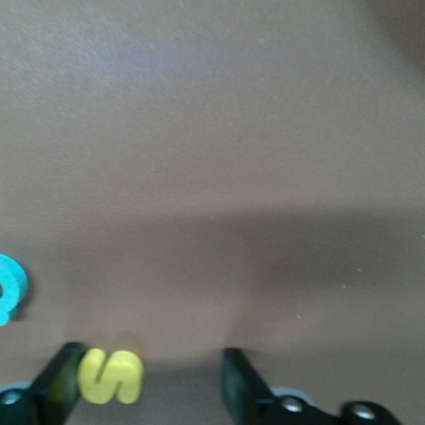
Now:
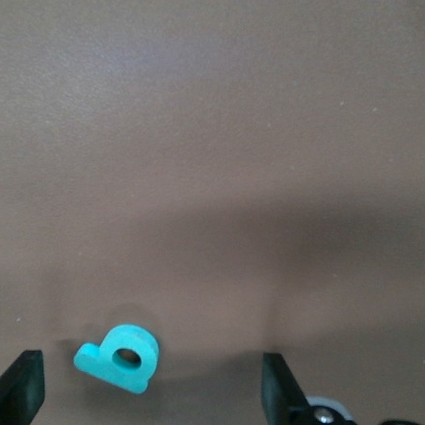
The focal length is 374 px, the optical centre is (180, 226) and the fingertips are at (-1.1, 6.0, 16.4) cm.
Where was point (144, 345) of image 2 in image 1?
[8, 274]
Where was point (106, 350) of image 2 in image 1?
out of view
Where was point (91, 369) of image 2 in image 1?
out of view
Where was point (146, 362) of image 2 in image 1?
[8, 293]
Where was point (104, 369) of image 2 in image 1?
out of view
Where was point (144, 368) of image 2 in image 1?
[6, 299]
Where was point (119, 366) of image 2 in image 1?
out of view
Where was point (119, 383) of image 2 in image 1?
out of view
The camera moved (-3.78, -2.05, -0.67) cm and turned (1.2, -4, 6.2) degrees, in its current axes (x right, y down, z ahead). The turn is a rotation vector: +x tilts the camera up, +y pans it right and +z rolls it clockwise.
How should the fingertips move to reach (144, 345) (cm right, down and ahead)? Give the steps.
Same point in image 1: (8, 274)
Lens distortion: small
Without the rotation = (8, 274) rotated by (-1.2, 4, -6.2) degrees = (45, 297)
Parallax in x = 45 - 144 = -99 px
Pixels from centre = 45 - 180 = -135 px
Depth = (focal length × move right - pixels from centre × move ahead) / parallax = (374 × (-3.78) - (-135) × (-0.67)) / (-99) = (-1413.72 - 90.45) / (-99) = -1504.17 / (-99) = 15.2 cm
Right of the camera = (x - centre x) × depth / focal length = (144 - 180) × 15.2 / 374 = -1.5 cm
Down from the camera = (y - centre y) × depth / focal length = (345 - 226) × 15.2 / 374 = 4.8 cm
From the fingertips = (right, down, depth) - fingertips = (-1.5, 4.8, 15.2) - (-1.1, 6.0, 16.4) = (-0.4, -1.2, -1.2) cm
Between the fingers? maybe
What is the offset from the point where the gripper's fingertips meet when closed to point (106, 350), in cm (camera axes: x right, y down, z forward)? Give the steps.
Same point in image 1: out of view, so can't triangulate
Depth by eye ≈ 15.0 cm
Right of the camera = (x - centre x) × depth / focal length = (106 - 180) × 15.0 / 374 = -3.0 cm
Down from the camera = (y - centre y) × depth / focal length = (350 - 226) × 15.0 / 374 = 5.0 cm
From the fingertips = (right, down, depth) - fingertips = (-3.0, 5.0, 15.0) - (-1.1, 6.0, 16.4) = (-1.9, -1.0, -1.4) cm
Between the fingers? maybe
